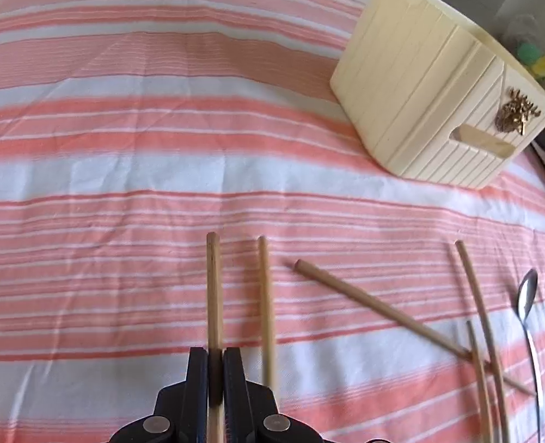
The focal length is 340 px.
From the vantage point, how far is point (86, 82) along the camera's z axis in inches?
7.84

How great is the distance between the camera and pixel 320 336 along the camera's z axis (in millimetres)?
154

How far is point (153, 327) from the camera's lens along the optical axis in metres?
0.130

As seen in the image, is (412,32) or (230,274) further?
(412,32)

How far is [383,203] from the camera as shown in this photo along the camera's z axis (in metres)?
0.224

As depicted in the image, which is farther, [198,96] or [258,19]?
[258,19]

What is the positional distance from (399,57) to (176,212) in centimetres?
18.6

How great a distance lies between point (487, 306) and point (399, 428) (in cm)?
12.7

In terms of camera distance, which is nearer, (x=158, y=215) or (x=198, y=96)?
(x=158, y=215)

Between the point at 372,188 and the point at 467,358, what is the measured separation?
5.16 inches

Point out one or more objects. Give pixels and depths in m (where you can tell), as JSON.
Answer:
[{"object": "cream utensil holder", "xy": [422, 92], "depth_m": 0.198}, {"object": "light wooden chopstick", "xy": [213, 288], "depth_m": 0.141}, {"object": "metal spoon", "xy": [526, 293]}, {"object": "darker chopstick", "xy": [378, 309], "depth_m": 0.173}]

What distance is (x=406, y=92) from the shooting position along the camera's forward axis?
20.9cm

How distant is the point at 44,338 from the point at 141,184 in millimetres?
92

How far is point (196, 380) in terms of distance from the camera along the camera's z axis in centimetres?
8.4

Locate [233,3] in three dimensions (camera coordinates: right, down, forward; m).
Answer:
(-0.034, -0.275, 0.356)

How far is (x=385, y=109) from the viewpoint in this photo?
0.231 meters

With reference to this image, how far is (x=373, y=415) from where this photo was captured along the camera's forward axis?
141mm

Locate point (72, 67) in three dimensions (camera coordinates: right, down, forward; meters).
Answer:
(-0.144, -0.126, 0.206)
